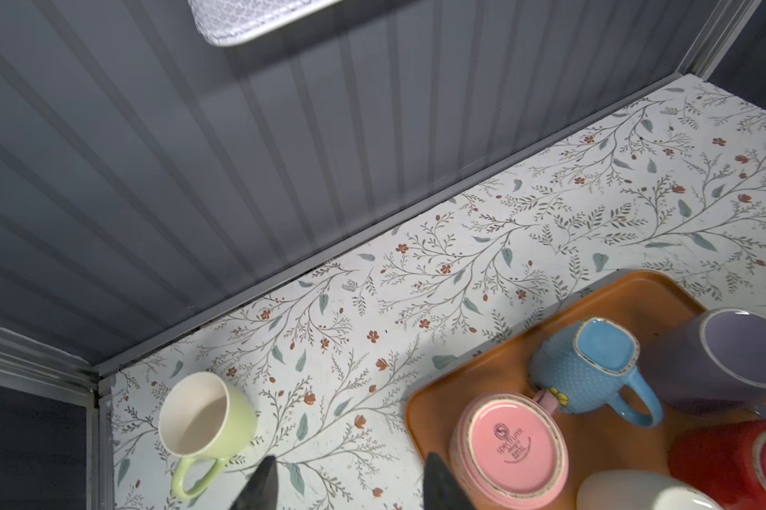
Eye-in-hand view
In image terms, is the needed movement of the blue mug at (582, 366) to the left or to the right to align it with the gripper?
left
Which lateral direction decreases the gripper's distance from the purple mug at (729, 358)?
right
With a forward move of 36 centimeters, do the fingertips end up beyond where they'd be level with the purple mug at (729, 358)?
Yes
